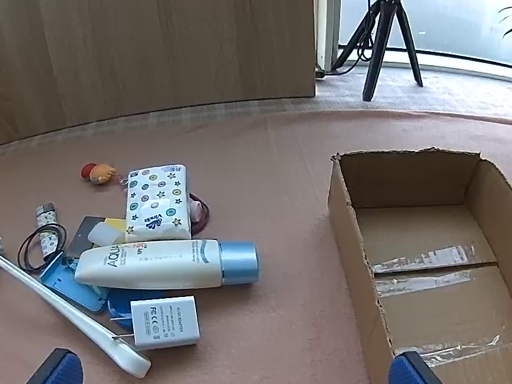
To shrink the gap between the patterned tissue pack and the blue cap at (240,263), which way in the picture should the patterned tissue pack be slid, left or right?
right
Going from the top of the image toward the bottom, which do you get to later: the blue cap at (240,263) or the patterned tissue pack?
the blue cap
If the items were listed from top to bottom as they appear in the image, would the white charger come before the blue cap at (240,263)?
no
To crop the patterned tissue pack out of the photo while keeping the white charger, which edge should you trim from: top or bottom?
top
